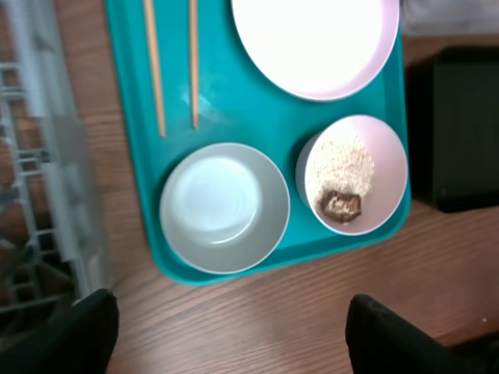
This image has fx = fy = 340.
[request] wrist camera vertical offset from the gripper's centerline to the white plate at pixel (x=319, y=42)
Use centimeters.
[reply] up: 5.4
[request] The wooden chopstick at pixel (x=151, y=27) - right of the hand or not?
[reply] no
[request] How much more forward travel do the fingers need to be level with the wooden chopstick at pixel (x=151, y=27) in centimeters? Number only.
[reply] 27.3
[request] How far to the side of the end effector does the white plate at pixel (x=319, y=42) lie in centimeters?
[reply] right: 9.1
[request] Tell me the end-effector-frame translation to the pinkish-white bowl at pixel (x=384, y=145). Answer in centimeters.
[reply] right: 16.2, then down: 4.7, then forward: 27.5
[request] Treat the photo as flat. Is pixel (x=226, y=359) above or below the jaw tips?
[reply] below
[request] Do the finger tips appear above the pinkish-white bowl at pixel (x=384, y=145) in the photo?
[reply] no
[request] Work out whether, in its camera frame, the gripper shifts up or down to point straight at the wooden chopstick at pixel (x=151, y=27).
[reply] up
